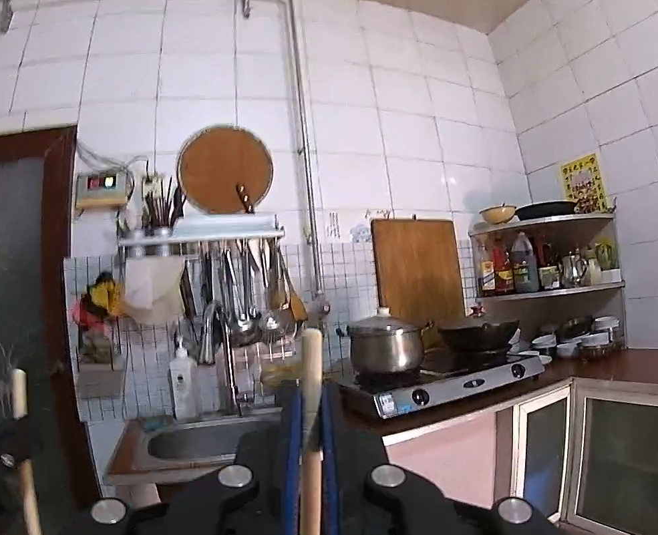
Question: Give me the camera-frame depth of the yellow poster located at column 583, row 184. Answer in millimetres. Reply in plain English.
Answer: The yellow poster located at column 583, row 184 lies at roughly 1781mm from the camera.

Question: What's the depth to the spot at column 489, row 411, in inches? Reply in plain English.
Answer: From the viewpoint of this photo, the spot at column 489, row 411 is 44.5in away.

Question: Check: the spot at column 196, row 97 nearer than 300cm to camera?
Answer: Yes.

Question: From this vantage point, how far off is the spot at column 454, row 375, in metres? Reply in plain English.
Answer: The camera sees the spot at column 454, row 375 at a depth of 1.226m.

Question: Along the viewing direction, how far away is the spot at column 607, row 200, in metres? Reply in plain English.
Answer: The camera sees the spot at column 607, row 200 at a depth of 1.647m.

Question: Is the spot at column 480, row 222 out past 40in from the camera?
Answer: Yes.

